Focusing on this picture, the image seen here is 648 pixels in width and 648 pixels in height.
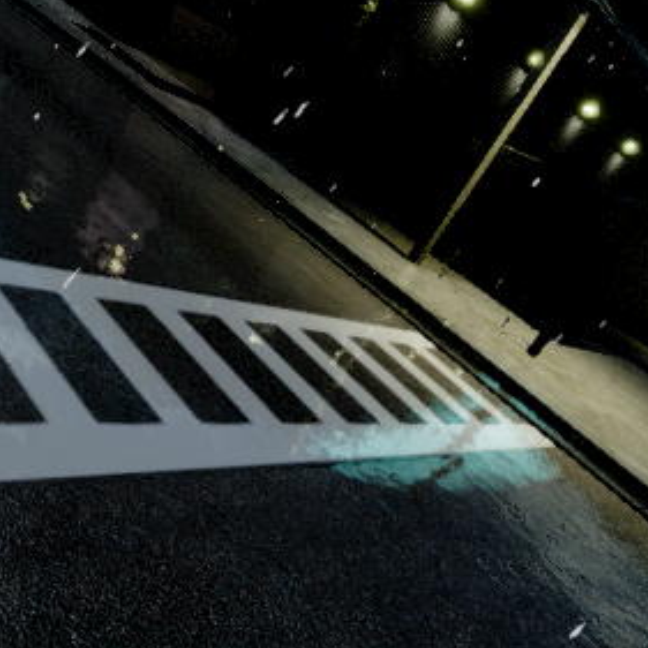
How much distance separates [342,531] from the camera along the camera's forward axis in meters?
5.64

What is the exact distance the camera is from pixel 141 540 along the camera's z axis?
421cm

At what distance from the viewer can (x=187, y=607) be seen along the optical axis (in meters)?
3.93

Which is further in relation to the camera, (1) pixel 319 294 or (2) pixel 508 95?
(2) pixel 508 95

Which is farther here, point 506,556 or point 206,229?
point 206,229

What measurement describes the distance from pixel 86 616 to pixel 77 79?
48.0ft

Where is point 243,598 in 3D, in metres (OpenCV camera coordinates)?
(-0.49, 1.67, 4.27)

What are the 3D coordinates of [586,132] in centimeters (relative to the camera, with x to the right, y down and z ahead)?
(959, -690, 3100)

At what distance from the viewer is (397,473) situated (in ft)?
23.6

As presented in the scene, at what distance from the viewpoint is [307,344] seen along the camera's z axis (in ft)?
29.7

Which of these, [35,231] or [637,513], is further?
[637,513]

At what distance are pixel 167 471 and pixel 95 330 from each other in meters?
1.84

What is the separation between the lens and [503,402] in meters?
11.7

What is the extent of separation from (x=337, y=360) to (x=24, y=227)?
12.9 ft

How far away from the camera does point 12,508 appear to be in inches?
151

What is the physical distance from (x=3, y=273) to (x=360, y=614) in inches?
164

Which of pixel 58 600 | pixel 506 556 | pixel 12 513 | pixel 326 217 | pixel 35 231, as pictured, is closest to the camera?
pixel 58 600

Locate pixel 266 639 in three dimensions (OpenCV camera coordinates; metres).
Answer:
(-0.34, 1.84, 4.07)

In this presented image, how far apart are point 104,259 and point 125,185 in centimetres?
327

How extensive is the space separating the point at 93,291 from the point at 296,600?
3801 mm

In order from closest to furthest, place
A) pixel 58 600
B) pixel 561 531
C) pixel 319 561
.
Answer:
1. pixel 58 600
2. pixel 319 561
3. pixel 561 531

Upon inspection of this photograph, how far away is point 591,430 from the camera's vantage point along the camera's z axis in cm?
1196

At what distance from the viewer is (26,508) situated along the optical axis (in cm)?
389
